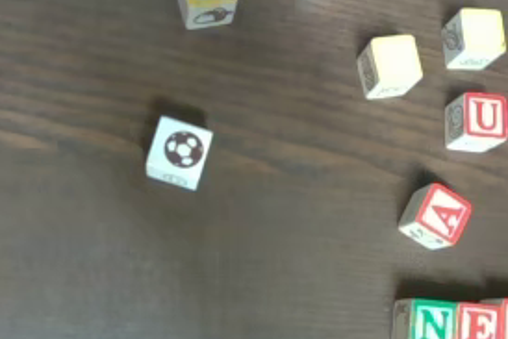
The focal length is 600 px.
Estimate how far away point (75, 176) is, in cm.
34.8
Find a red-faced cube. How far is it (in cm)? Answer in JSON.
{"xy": [479, 110], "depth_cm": 38.7}
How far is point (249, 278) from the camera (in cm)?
36.5
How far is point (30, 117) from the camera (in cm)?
34.6
